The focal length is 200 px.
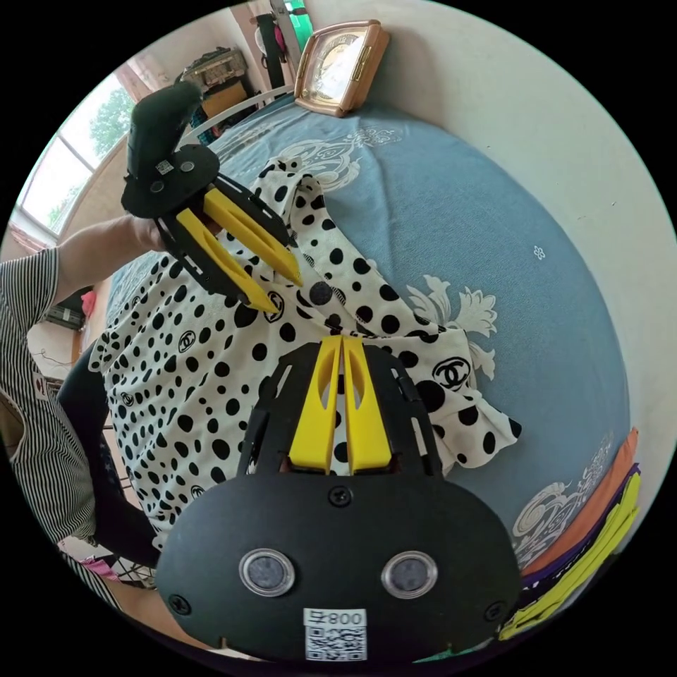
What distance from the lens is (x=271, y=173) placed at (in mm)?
226

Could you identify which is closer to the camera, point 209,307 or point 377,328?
point 377,328

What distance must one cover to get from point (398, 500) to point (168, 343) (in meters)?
0.362

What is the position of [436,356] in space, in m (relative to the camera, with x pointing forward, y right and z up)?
(0.184, 0.095, -0.012)

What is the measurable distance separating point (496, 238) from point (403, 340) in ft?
0.684

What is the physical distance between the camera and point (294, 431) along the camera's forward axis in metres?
0.067

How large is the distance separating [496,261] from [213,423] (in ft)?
1.384

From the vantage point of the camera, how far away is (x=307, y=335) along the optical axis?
0.705 feet

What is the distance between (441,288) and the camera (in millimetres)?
203

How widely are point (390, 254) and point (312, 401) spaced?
204 millimetres

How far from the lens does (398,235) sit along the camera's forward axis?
22.2cm

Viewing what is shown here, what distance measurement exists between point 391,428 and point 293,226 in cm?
28.3

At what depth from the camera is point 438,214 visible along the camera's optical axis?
0.718 feet

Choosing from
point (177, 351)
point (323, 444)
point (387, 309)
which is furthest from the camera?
point (177, 351)

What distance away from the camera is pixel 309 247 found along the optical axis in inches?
9.41

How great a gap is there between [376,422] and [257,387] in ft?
0.602

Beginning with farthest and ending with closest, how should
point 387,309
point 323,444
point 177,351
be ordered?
point 177,351, point 387,309, point 323,444

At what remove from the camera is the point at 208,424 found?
21.4 cm

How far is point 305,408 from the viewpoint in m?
0.075

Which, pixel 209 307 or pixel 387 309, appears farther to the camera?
pixel 209 307

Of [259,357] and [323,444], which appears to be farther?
[259,357]

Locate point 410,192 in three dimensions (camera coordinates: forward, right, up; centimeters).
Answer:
(23.2, 10.1, 22.5)

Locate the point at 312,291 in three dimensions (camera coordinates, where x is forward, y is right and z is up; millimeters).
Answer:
(228, -34, 62)
